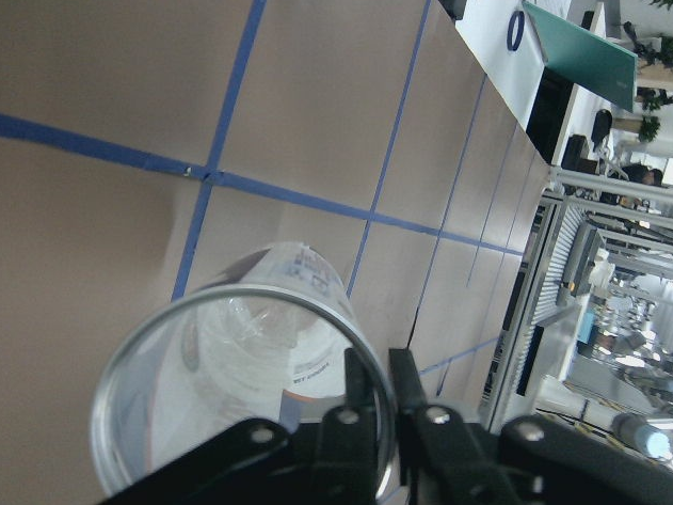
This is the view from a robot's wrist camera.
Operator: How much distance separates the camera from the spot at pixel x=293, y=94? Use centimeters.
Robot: 37.2
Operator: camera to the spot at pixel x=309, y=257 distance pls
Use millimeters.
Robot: 236
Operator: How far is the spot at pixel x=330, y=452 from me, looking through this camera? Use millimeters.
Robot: 94
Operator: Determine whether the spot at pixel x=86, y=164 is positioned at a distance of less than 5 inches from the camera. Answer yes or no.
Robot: No
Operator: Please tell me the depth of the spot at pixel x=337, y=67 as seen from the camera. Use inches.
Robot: 16.0
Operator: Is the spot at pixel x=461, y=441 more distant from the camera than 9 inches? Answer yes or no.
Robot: No
